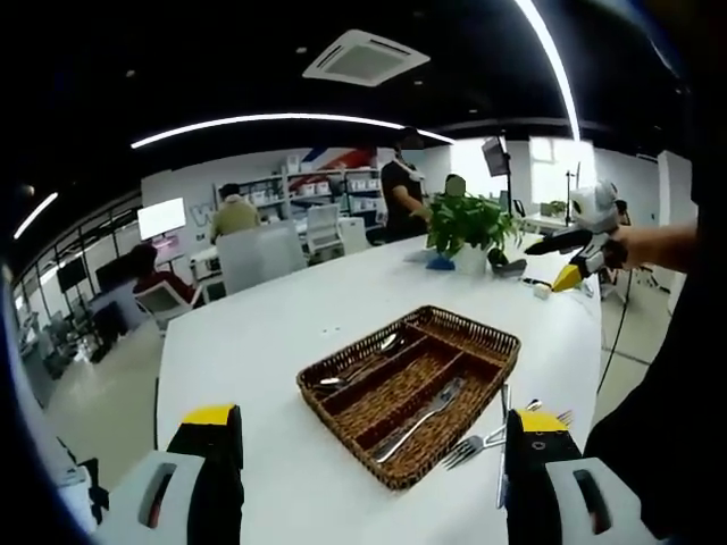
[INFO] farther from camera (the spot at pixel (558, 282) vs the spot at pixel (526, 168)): spot at pixel (526, 168)
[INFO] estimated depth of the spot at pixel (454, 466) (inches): 9.9
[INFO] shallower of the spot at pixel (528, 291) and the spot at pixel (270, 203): spot at pixel (528, 291)
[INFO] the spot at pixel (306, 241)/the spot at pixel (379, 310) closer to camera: spot at pixel (379, 310)
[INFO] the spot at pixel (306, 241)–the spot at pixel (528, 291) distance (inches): 106.2
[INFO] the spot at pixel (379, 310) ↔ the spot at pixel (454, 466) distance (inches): 18.9
